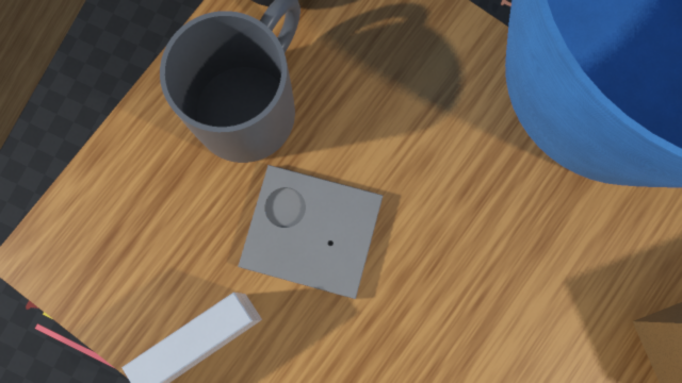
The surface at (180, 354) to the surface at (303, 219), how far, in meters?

0.120

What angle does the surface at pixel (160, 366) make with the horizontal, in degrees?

0

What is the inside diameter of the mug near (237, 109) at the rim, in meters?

0.069

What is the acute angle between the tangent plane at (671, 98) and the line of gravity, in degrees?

90

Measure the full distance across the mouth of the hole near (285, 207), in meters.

0.028

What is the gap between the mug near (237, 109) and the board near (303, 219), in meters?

0.008

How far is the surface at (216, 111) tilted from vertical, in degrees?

90

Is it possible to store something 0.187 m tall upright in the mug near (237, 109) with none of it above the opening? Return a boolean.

false

